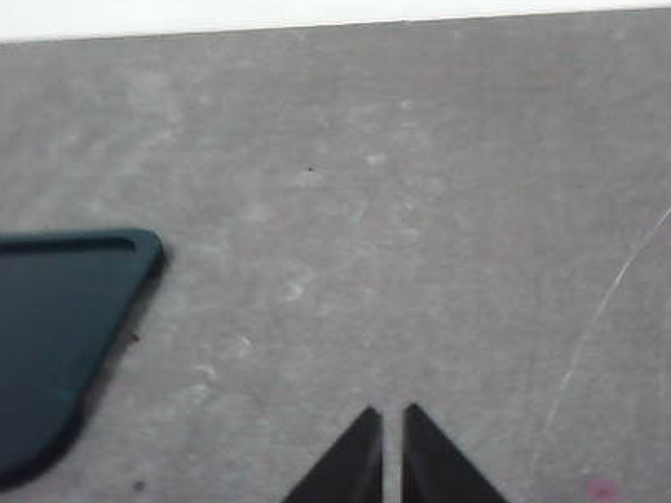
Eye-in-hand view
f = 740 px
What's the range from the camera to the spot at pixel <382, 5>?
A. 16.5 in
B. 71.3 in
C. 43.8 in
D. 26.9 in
D. 26.9 in
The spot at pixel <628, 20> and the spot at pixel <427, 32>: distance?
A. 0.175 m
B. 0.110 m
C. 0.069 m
A. 0.175 m
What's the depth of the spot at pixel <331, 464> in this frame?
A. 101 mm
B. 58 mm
A. 101 mm
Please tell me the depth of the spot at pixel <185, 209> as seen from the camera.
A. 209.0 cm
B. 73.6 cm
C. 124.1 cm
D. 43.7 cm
D. 43.7 cm
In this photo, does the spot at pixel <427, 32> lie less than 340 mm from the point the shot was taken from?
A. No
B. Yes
A. No
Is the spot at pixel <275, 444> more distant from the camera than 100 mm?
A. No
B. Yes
B. Yes
